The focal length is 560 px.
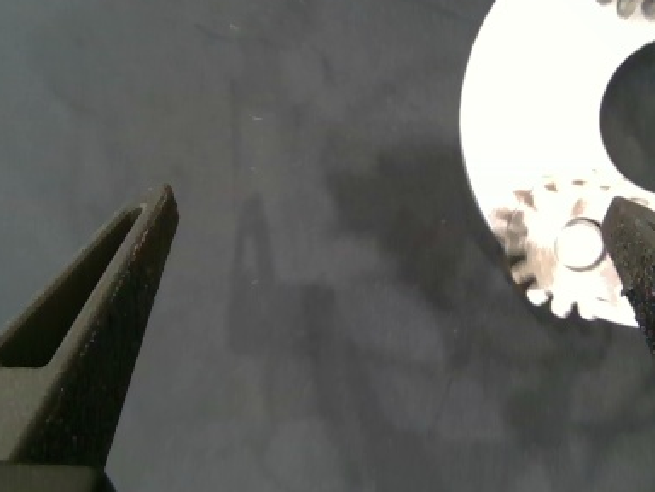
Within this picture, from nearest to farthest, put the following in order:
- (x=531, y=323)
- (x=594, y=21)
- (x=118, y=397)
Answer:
(x=118, y=397)
(x=594, y=21)
(x=531, y=323)

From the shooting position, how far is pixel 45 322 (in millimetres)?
87

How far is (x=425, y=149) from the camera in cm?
18.6

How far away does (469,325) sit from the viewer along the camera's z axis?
0.634 ft

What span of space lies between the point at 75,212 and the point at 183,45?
0.236 feet

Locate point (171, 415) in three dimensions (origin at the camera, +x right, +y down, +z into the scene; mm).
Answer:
(-58, 63, 210)

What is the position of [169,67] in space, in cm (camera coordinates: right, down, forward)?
(-5.5, -6.2, 19.2)

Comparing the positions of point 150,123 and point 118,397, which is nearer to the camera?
point 118,397

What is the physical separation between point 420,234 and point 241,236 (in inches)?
2.47

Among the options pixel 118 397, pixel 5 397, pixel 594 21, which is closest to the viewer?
pixel 5 397

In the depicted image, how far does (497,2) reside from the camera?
168 millimetres

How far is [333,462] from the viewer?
20.6 centimetres

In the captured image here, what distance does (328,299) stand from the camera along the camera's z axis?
197mm

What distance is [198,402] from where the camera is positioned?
20.8 centimetres

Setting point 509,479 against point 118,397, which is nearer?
point 118,397

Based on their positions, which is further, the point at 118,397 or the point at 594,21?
the point at 594,21

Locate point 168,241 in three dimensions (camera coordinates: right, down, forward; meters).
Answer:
(-0.035, -0.001, 0.122)

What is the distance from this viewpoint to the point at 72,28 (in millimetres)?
194

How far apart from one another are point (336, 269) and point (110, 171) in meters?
0.088

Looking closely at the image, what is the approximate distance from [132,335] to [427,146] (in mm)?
120

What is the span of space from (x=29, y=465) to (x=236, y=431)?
151mm

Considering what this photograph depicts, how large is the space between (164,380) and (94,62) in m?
0.117

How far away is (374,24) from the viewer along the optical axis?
0.183m
